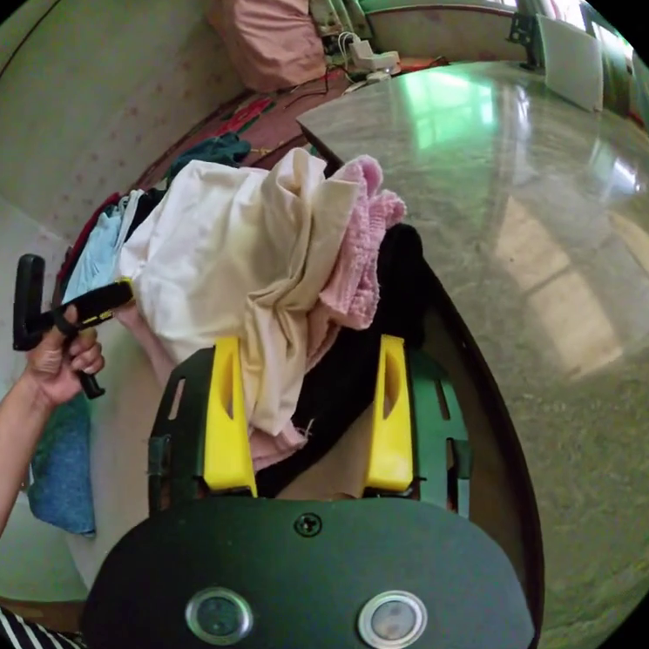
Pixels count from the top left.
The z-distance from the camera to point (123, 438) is 27.4 cm.
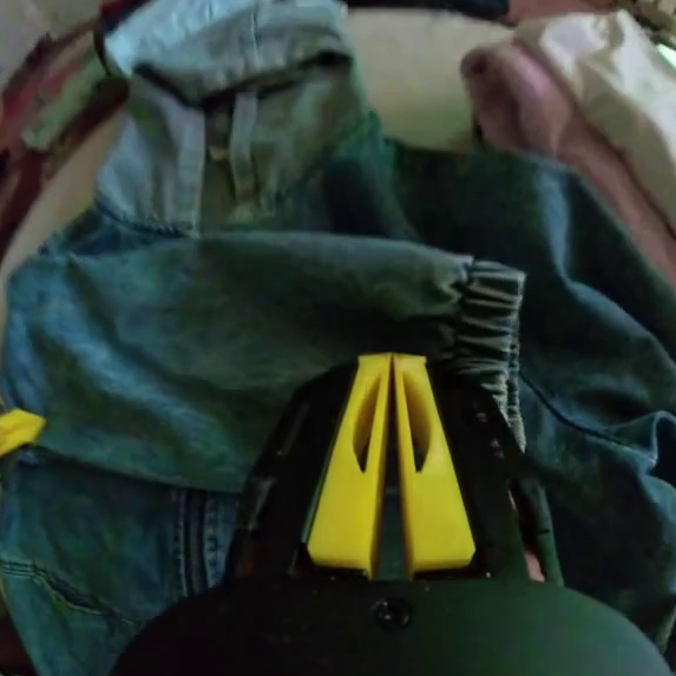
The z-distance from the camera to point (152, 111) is 28.8 cm.
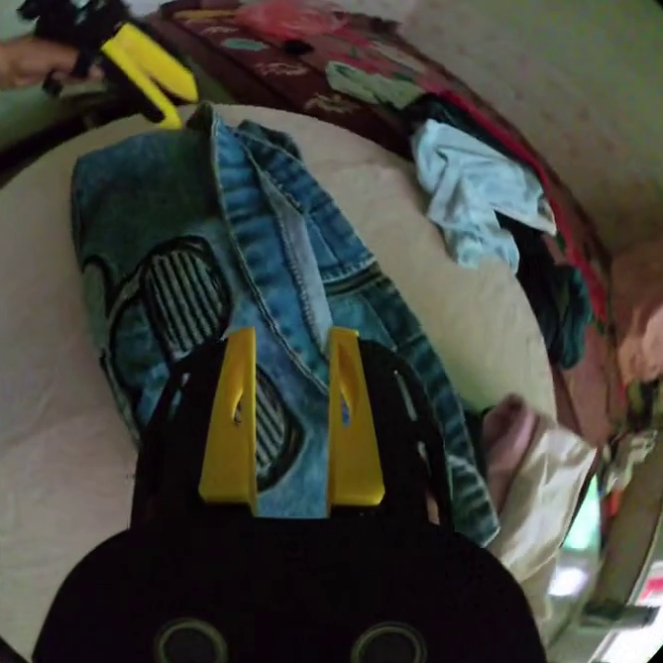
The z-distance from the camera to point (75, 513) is 16.0 cm.
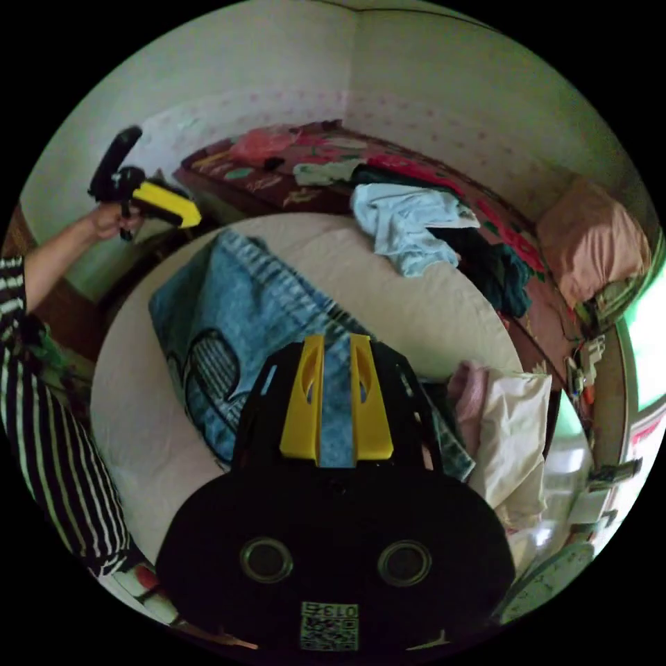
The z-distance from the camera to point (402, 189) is 43.4 cm.
